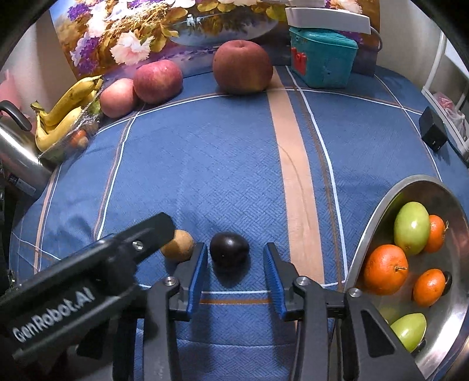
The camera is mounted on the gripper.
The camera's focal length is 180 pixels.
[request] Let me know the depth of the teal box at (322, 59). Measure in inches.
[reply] 5.9
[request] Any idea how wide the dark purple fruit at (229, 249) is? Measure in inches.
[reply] 1.1
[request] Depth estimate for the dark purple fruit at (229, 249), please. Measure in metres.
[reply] 0.114
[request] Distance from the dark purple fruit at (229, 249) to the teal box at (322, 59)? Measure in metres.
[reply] 0.239
